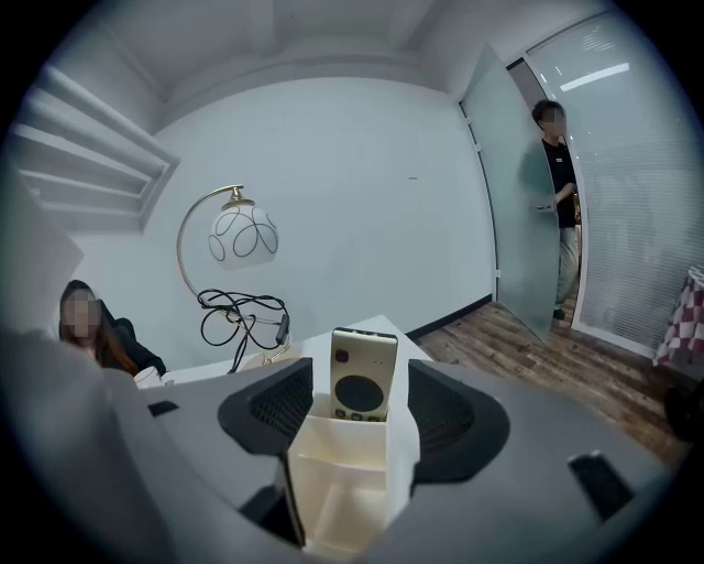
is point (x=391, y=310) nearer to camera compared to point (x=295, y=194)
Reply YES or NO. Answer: NO
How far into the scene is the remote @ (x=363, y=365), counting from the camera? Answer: Around 9.8 centimetres
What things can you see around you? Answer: I can see a lamp with a patterned shade, a black cable, a pale handheld device, a cream holder, a white cup, a glass door and two people.
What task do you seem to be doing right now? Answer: I seem to be putting a pale remote-like device into a cream holder, or taking it out.
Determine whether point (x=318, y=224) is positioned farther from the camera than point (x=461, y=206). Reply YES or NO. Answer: NO
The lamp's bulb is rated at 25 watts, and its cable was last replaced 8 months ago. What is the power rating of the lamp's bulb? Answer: The lamp's bulb is rated at 25 watts.
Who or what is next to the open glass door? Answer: A person in a black T-shirt is standing next to the open glass door.
